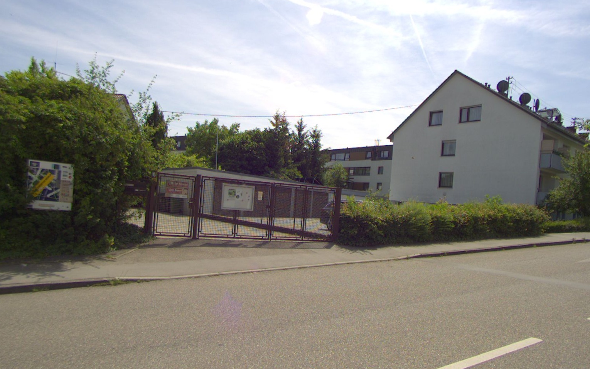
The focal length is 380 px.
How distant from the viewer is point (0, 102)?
796cm

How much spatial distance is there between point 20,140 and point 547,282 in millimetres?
11269

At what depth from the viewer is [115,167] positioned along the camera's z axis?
9262 mm

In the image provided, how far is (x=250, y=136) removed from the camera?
1400 inches

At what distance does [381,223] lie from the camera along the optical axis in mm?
12161

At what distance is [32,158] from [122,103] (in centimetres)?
222

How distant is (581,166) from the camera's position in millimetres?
23329

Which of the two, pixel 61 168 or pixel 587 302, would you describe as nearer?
pixel 587 302

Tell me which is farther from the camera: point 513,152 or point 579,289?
point 513,152

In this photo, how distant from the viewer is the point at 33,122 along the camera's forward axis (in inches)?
318

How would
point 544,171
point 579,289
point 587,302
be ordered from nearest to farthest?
1. point 587,302
2. point 579,289
3. point 544,171

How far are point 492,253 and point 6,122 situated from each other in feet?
42.3

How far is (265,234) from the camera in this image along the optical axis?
1089cm

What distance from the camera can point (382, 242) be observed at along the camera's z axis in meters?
11.9

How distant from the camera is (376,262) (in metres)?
9.38

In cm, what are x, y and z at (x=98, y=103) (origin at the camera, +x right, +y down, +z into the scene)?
(-507, -200, 958)

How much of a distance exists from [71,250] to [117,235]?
1234 millimetres

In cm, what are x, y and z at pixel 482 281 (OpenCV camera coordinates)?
(360, 181, 750)

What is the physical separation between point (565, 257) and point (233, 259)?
9271 millimetres

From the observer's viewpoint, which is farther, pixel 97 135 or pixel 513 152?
pixel 513 152

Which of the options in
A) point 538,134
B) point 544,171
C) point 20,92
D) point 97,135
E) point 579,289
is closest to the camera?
point 579,289

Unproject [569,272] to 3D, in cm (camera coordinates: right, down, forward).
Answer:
(604, 188, 871)

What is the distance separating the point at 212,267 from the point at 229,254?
1.09 meters
